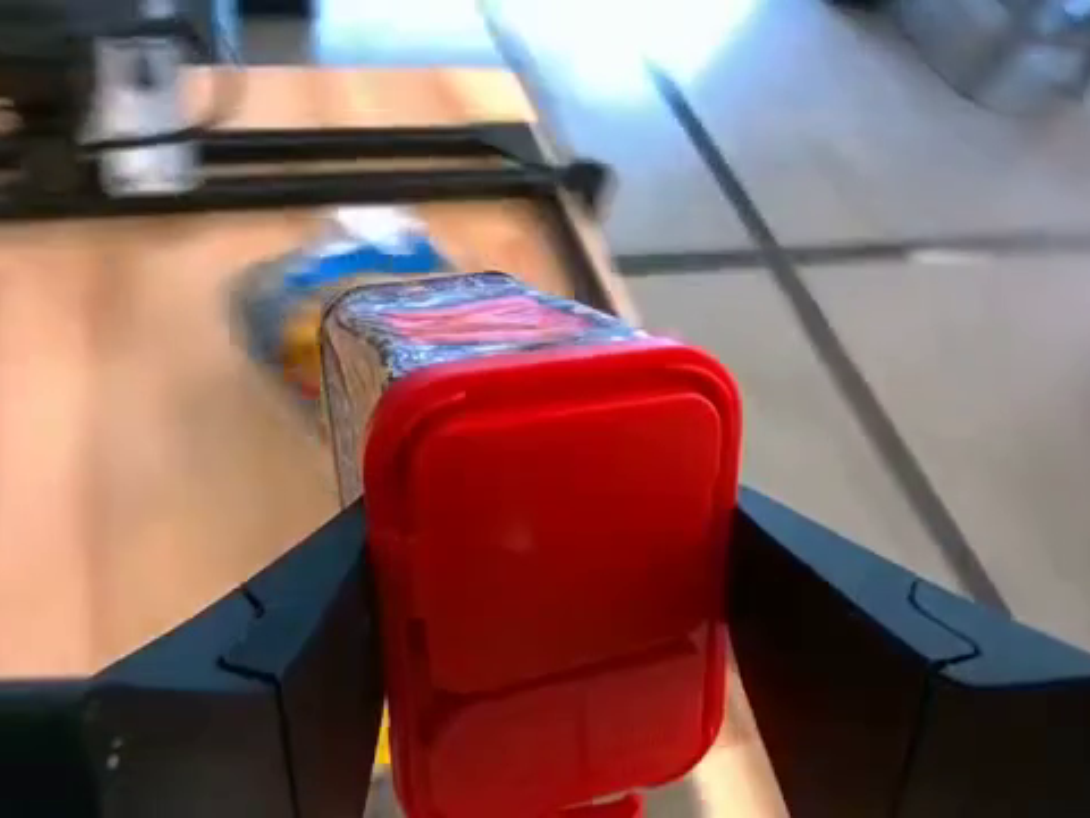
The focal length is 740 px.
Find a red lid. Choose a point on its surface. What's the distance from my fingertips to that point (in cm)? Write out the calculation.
Where the fingertips would meet: at (570, 530), depth ~ 10.9 cm
Red lid: at (548, 571), depth ~ 8.8 cm
Ahead = object depth - fingertip depth = 8.8 - 10.9 = -2.1 cm
Right of the fingertips ~ -0.5 cm
Down from the fingertips ~ 0.1 cm
Distance = sqrt(ahead**2 + right**2 + down**2) = sqrt((-2.1)**2 + (-0.5)**2 + 0.1**2) = 2.2 cm
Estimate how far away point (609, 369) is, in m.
0.09
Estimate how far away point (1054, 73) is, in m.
2.64
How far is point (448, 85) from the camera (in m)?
0.71
